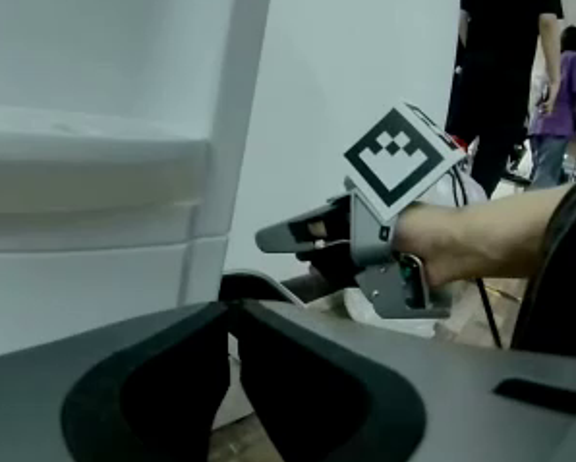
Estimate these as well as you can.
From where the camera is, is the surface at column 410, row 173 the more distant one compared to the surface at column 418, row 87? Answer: No.
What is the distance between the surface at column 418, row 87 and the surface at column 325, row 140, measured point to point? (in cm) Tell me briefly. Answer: ~46 cm
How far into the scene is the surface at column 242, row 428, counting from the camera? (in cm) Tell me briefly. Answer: 44 cm, roughly.
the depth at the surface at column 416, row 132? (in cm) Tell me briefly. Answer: About 20 cm.
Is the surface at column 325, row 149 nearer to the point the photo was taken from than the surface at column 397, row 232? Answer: No.
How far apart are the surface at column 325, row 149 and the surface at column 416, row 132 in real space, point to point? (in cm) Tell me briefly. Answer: Roughly 43 cm.
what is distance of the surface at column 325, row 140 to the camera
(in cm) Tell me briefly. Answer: Its depth is about 60 cm.
